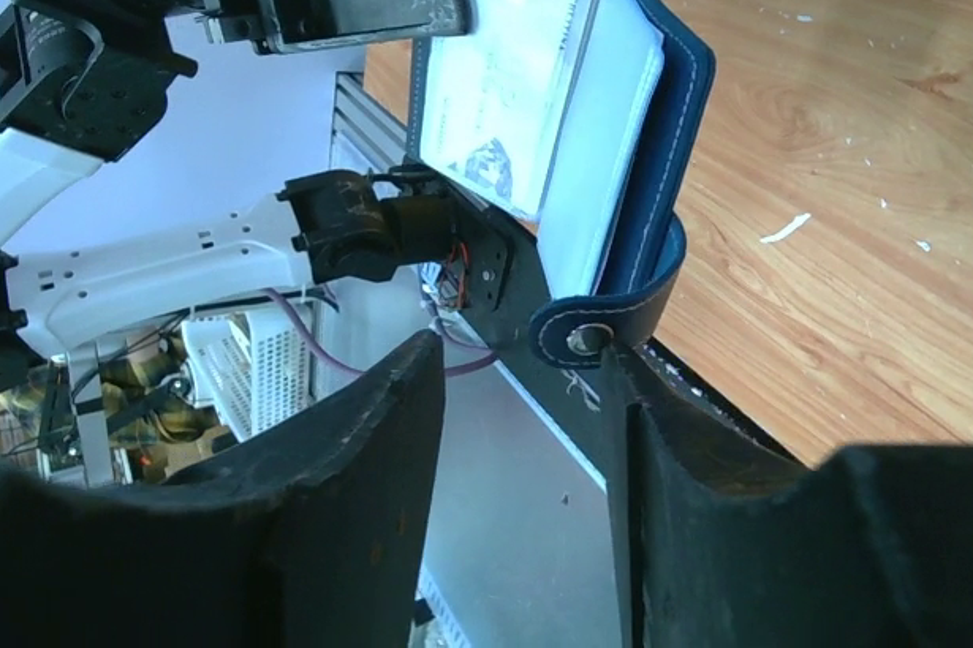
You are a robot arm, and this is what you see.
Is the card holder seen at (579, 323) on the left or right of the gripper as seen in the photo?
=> Right.
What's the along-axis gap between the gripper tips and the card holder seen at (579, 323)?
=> 0.012m.
